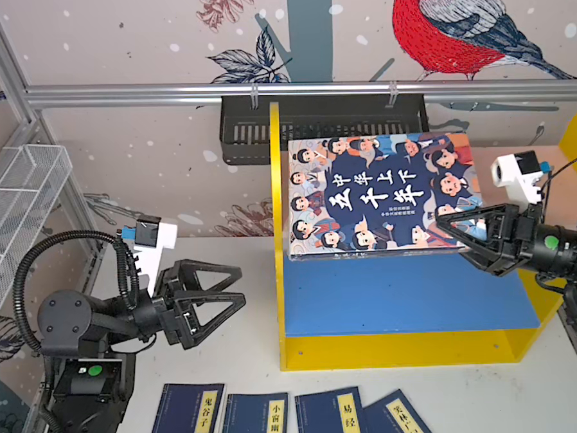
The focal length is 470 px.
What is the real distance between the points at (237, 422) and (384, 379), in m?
0.314
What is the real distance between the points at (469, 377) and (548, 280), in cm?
48.3
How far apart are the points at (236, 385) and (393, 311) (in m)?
0.357
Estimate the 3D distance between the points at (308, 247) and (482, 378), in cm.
60.6
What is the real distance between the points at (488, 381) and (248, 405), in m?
0.497
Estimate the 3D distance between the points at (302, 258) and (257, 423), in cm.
45.4
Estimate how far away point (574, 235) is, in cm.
53.5
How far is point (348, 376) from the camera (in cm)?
97.8
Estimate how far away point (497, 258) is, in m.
0.530
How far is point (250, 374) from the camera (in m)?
0.979
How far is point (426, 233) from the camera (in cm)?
55.9
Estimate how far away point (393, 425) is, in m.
0.893
